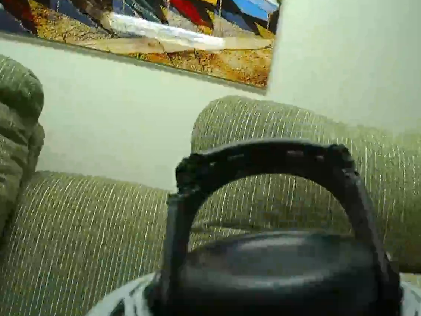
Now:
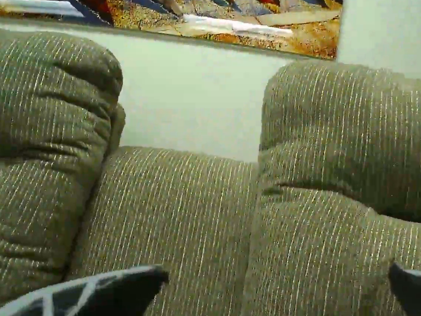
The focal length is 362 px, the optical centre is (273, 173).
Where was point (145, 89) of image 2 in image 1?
[67, 107]
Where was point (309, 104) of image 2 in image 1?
[239, 144]
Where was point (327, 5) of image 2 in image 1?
[261, 33]
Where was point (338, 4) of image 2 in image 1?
[271, 33]
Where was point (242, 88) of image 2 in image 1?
[170, 112]
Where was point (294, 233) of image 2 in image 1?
hidden
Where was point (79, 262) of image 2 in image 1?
out of view
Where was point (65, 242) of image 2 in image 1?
out of view
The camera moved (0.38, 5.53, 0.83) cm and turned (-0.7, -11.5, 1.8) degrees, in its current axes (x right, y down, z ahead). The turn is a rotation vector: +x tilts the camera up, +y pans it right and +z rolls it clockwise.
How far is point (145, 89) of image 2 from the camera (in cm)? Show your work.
In image 1: (67, 107)
Lens distortion: too large to triangulate
Estimated depth: about 95.1 cm
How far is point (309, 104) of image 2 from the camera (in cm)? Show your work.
In image 1: (239, 144)
Lens distortion: small
With the camera's turn undone = (239, 144) rotated by (0.7, 11.5, -1.8) degrees = (311, 139)
Disparity in y = 139 - 104 = 35 px
Pixels from centre = 139 - 173 = -34 px
Depth = (focal length * move down - pixels from centre * move ahead) / disparity = (362 * 5.53 - (-34) * 0.83) / 35 = (2001.86 - (-28.22)) / 35 = 2030.08 / 35 = 58.0 cm
